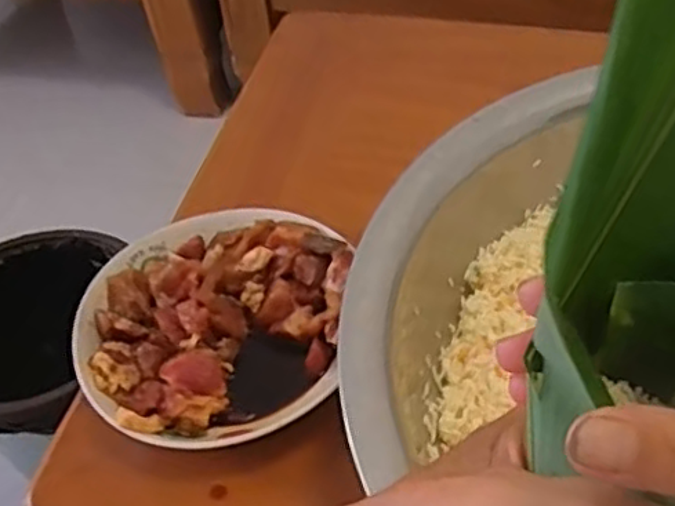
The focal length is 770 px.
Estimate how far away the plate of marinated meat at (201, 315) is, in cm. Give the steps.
Opposite edges: (72, 329), (337, 329)
Actual size ≈ 16.5 cm
Size in the image = 337 − 72 = 265 px
Depth = focal length × actual size ÷ size in the image = 770 × 16.5 ÷ 265 = 47.9 cm
